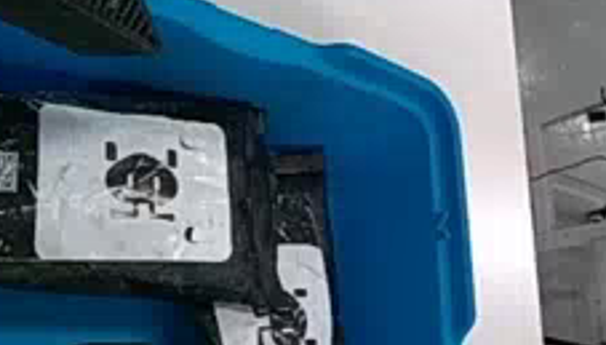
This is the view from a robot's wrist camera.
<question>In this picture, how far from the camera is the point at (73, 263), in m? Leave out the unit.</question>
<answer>0.192</answer>
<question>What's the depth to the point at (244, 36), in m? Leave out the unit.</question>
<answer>0.231</answer>
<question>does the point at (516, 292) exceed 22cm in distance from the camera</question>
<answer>yes</answer>
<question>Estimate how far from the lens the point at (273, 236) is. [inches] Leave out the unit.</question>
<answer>9.9</answer>
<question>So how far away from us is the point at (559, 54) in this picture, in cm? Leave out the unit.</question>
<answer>223.6</answer>
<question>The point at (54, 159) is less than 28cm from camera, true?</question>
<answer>yes</answer>
